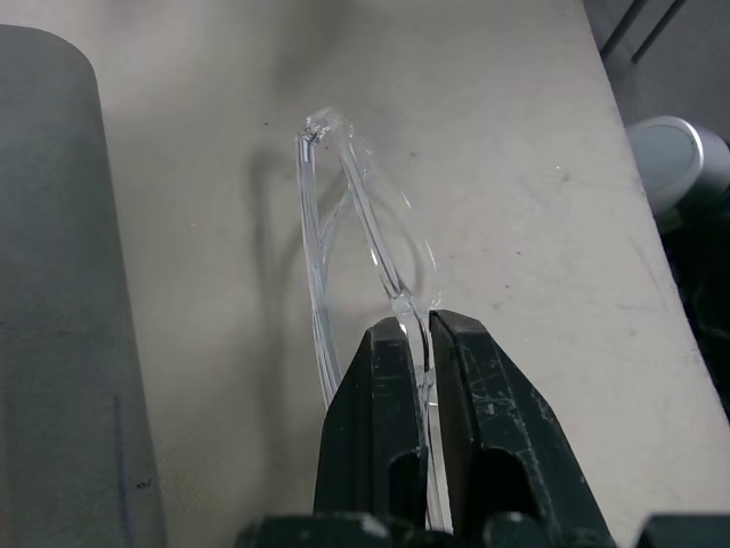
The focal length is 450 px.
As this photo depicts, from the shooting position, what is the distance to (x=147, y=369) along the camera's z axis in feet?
0.364

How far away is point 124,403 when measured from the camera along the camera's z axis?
0.109m

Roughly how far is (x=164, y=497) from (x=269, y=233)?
0.072m

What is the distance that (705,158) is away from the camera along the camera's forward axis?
0.296 meters

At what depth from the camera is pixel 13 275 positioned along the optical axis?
10.7cm

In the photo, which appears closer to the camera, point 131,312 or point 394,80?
point 131,312

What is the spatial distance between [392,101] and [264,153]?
0.050m

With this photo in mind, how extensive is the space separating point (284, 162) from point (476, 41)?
0.308 ft

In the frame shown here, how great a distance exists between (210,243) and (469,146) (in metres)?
0.092

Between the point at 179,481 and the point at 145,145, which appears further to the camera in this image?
the point at 145,145

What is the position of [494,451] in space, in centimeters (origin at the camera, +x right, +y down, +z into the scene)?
(1.8, 2.4, 6.0)

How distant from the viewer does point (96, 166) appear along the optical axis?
128mm

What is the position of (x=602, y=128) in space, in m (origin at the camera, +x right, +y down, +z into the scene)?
(0.092, -0.057, 0.172)

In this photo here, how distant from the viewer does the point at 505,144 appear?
16.0 centimetres

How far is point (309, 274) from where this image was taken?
132 mm

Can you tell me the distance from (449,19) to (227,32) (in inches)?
3.33

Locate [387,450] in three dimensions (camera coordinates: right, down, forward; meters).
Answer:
(0.003, 0.024, 0.061)

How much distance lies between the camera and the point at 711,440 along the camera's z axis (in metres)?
0.141

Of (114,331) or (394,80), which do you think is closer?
(114,331)

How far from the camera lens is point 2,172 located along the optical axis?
114 millimetres
